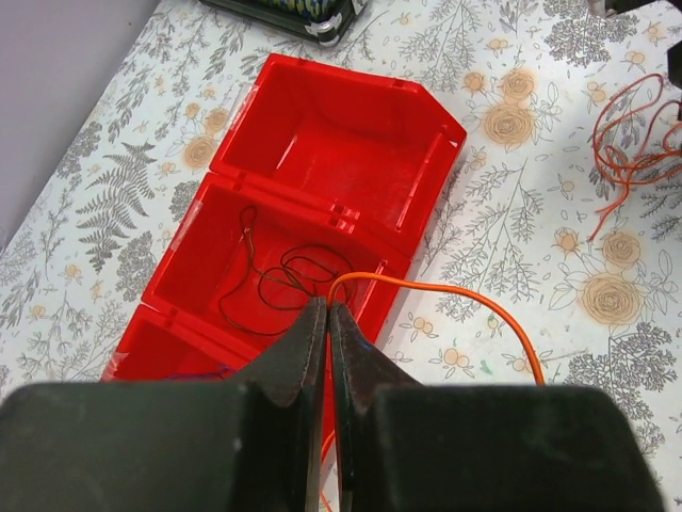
The point at (628, 330) to the point at (195, 86), how far? (Unit: mm) Use a full sentence. Answer: The distance separating the point at (628, 330) and the point at (195, 86) is roughly 489 mm.
For this image, determine the depth of the point at (633, 186). (Unit: mm) Use a full sentence. Answer: From the look of it, the point at (633, 186) is 335 mm from the camera.
I'm checking: the point at (195, 86) further than 300 mm from the camera? Answer: yep
Which is the far one, the point at (438, 42) or the point at (361, 328)? Use a full sentence. Answer: As for the point at (438, 42) and the point at (361, 328), the farther away is the point at (438, 42).
Please identify which of the point at (482, 116) and the point at (628, 330) is nearest the camera. Use a full sentence. Answer: Between the point at (628, 330) and the point at (482, 116), the nearer to the camera turns out to be the point at (628, 330).
